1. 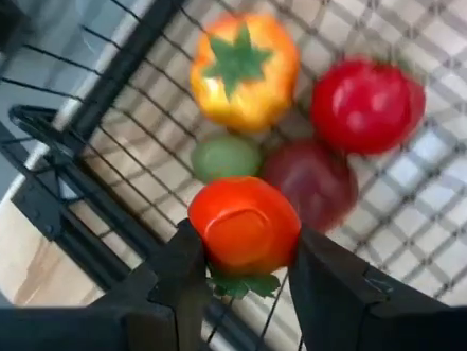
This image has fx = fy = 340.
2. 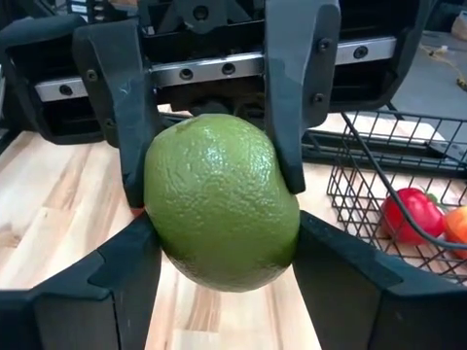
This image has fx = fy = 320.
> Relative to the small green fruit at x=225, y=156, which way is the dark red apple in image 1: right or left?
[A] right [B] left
[A] right
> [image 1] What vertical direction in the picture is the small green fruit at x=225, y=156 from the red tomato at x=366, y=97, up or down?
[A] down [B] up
[A] down
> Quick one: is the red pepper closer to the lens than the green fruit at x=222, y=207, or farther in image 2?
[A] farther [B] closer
[A] farther
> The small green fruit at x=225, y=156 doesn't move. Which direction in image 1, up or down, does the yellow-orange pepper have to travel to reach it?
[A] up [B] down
[B] down
